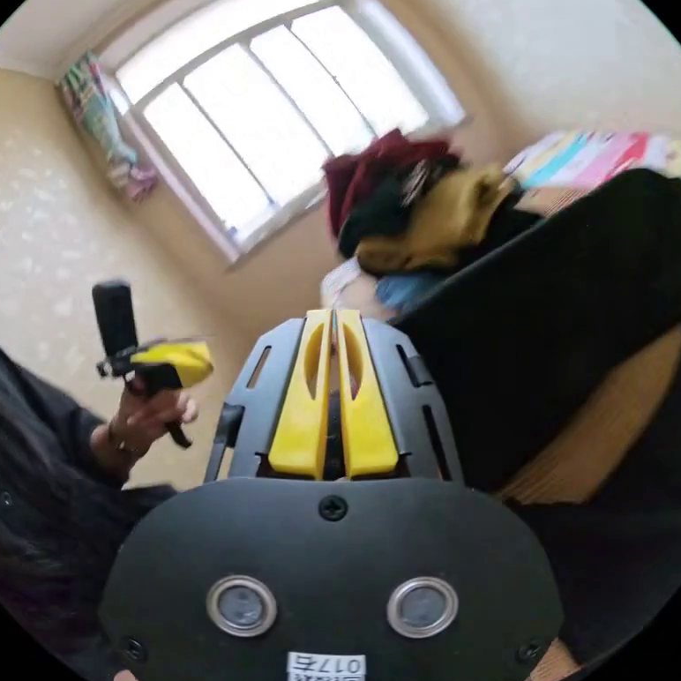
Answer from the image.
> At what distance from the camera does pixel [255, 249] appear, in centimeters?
Looks like 143.9 cm.
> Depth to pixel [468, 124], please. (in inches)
Estimated at 44.2 in.
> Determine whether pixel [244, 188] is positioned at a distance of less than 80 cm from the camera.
no
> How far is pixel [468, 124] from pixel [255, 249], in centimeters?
That's roughly 168.1 cm.
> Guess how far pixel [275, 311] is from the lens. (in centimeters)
The depth is 165.7 cm.
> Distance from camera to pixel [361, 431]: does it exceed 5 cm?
yes
